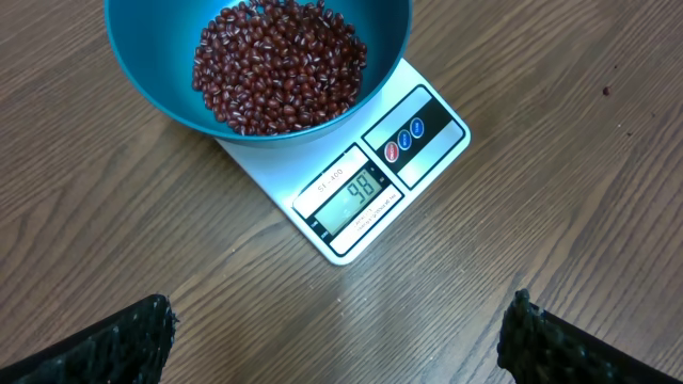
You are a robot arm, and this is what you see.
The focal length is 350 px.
Operator: What's the real length of the display located at x=356, y=193, longest dimension? Report lengths in cm.
Robot: roughly 5.1 cm
Operator: Between the display located at x=356, y=193 and the blue bowl located at x=155, y=27, how far is it? Report lengths in cm.
Robot: roughly 17.0 cm
Operator: Determine the physical width of the display located at x=356, y=193. Report lengths in cm.
Robot: roughly 2.0 cm
